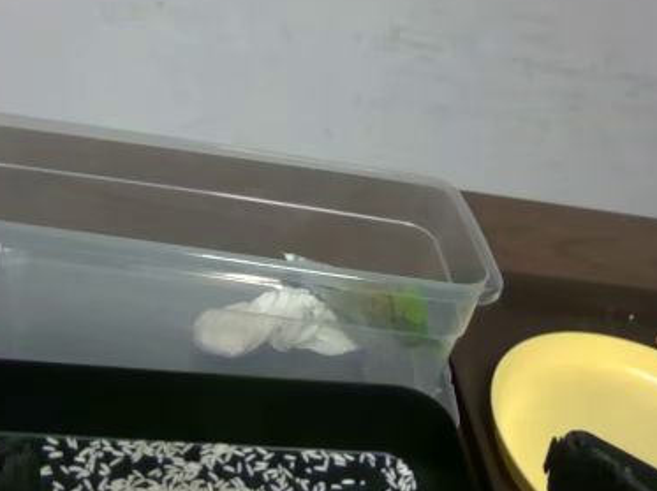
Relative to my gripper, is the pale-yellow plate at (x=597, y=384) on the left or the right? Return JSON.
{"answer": "right"}
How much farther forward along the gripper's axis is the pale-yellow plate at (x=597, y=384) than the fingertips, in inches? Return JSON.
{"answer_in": 8.7}
